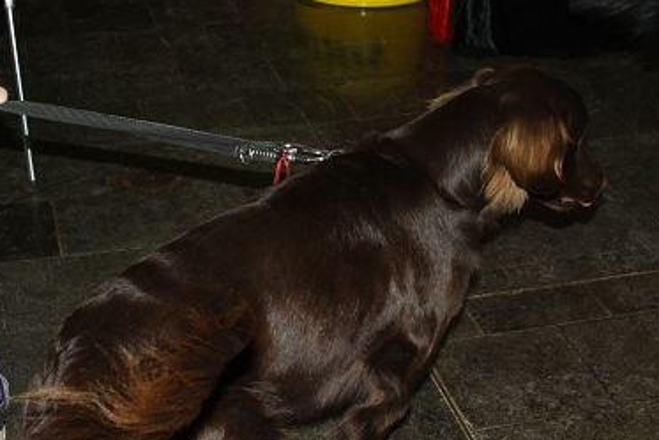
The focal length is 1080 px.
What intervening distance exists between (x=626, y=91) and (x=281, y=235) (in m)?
2.45

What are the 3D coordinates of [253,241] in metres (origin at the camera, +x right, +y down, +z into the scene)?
(-0.13, 0.03, 1.80)

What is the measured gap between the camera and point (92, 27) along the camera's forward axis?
14.4 feet

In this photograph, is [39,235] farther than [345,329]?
Yes

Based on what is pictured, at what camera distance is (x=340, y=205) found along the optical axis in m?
1.93

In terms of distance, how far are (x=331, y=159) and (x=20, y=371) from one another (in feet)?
3.27

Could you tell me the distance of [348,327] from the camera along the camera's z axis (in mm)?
1898

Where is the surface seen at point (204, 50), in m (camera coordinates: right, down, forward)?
(-0.49, -0.66, 4.19)

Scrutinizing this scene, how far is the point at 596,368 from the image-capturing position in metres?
2.61

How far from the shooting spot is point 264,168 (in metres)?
3.44

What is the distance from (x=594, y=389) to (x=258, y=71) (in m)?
1.98

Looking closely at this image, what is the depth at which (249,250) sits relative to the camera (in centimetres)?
178

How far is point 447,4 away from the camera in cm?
419

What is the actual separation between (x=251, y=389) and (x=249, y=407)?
0.03 meters

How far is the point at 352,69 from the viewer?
4065 millimetres

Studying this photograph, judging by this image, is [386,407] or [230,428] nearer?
[230,428]

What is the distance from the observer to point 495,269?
9.73ft

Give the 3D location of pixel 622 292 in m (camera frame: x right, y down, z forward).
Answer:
(0.78, 0.19, 2.88)

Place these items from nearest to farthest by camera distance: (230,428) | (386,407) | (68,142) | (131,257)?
(230,428) → (386,407) → (131,257) → (68,142)

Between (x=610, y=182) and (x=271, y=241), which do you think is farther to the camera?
(x=610, y=182)

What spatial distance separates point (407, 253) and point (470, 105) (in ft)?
1.11

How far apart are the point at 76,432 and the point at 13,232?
1.81 metres

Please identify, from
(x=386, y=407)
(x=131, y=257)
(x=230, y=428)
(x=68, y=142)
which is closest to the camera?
(x=230, y=428)
